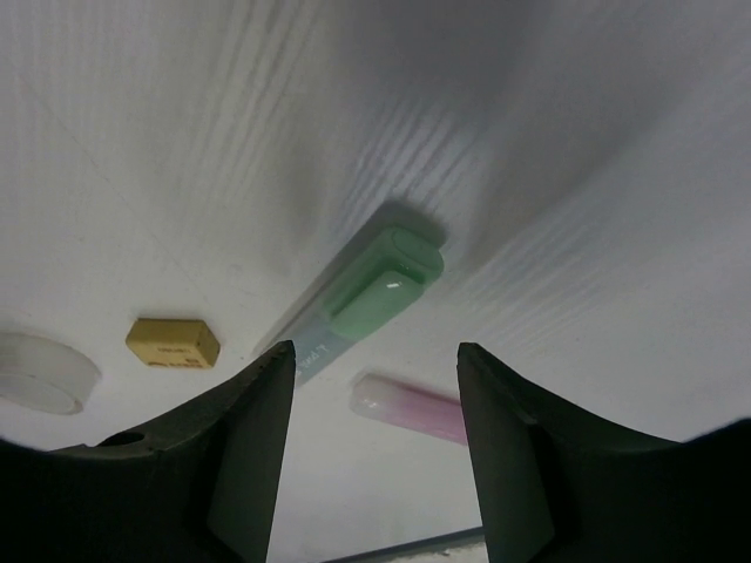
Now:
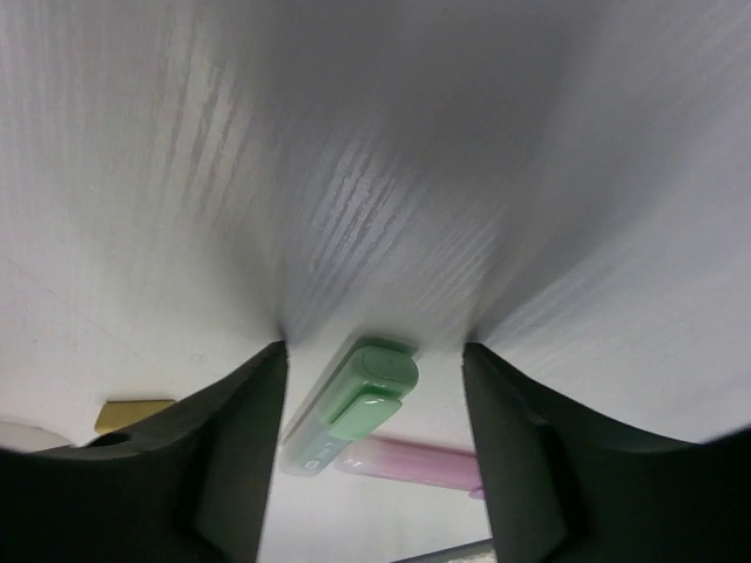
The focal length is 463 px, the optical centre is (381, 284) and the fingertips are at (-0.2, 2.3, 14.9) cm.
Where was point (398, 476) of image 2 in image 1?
[409, 424]
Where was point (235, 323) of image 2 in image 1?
[274, 232]
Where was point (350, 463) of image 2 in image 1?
[365, 404]
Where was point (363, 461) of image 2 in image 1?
[378, 403]
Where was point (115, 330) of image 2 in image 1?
[160, 230]
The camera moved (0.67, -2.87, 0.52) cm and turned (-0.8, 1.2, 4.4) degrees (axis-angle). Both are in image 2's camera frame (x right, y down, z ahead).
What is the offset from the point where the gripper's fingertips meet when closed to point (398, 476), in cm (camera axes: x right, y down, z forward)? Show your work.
Same point in image 1: (409, 424)
Lens distortion: small
Corrected for the turn = (409, 424) rotated by (0.8, -1.2, -4.4) degrees = (410, 415)
Disparity in y = 415 - 476 = -61 px
Pixels from centre = 415 - 284 = 131 px
Depth = (focal length * move down - pixels from centre * move ahead) / disparity = (463 * (-2.87) - 131 * 0.52) / (-61) = (-1328.81 - 68.12) / (-61) = -1396.93 / (-61) = 22.9 cm
Right of the camera = (x - centre x) * depth / focal length = (398 - 381) * 22.9 / 463 = 0.8 cm
Down from the camera = (y - centre y) * depth / focal length = (476 - 284) * 22.9 / 463 = 9.5 cm
From the fingertips = (right, down, depth) - fingertips = (0.8, 9.5, 22.9) - (-0.2, 2.3, 14.9) = (1.0, 7.2, 8.0) cm
If I closed now, would that point be between the fingertips? no
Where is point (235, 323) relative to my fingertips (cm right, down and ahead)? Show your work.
Same point in image 1: (274, 232)
Lens distortion: small
Corrected for the turn = (274, 232) rotated by (0.8, -1.2, -4.4) degrees = (260, 234)
Disparity in y = 234 - 323 = -89 px
Pixels from centre = 234 - 284 = -50 px
Depth = (focal length * move down - pixels from centre * move ahead) / disparity = (463 * (-2.87) - (-50) * 0.52) / (-89) = (-1328.81 - (-26)) / (-89) = -1302.81 / (-89) = 14.6 cm
Right of the camera = (x - centre x) * depth / focal length = (235 - 381) * 14.6 / 463 = -4.6 cm
Down from the camera = (y - centre y) * depth / focal length = (323 - 284) * 14.6 / 463 = 1.2 cm
From the fingertips = (right, down, depth) - fingertips = (-4.6, 1.2, 14.6) - (-0.2, 2.3, 14.9) = (-4.4, -1.1, -0.3) cm
If I closed now, would that point be between the fingertips? maybe
